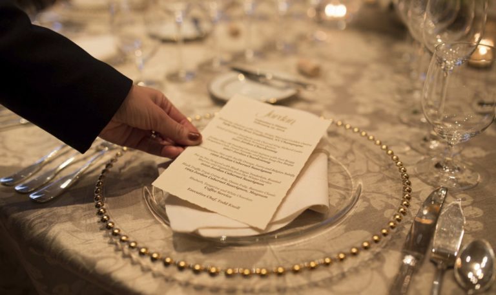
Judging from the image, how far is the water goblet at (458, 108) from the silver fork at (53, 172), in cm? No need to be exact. 48
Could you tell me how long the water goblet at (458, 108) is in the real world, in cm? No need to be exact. 16
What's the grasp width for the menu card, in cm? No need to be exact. 12
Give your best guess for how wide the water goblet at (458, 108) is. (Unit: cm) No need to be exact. 8
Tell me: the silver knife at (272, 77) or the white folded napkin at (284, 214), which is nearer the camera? white folded napkin
